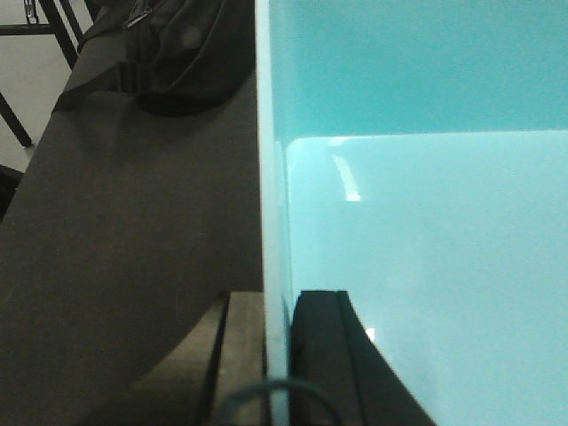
Q: Depth estimate for the point at (222, 255), please. Round it.
A: 52cm.
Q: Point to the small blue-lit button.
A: Small blue-lit button not visible.
